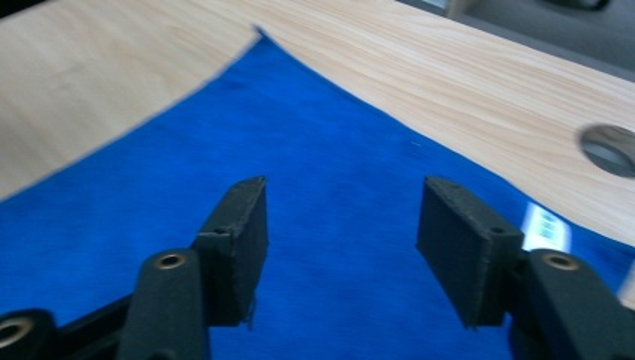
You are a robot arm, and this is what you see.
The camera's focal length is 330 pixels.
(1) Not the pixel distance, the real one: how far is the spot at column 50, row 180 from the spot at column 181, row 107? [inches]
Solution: 4.1
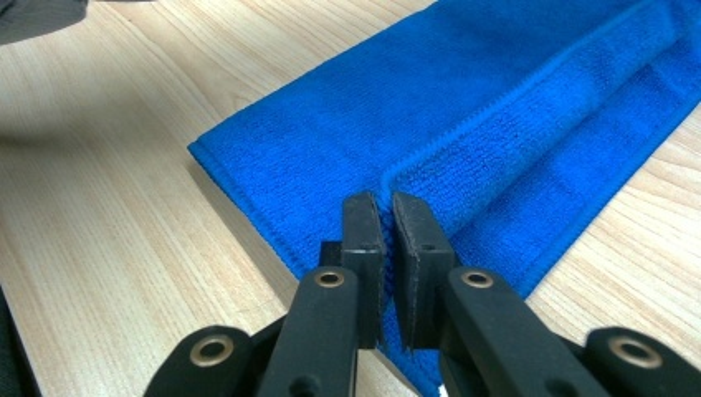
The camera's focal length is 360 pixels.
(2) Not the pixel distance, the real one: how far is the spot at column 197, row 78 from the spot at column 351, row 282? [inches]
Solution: 7.4
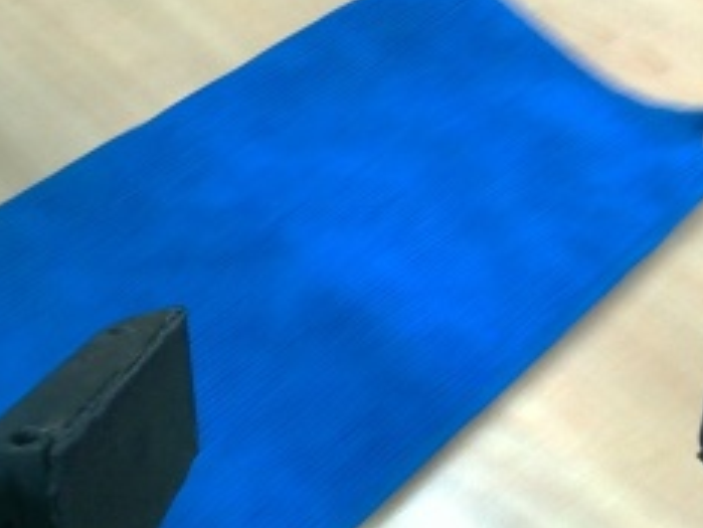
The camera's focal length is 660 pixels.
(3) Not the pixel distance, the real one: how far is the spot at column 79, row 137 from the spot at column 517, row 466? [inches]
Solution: 7.6
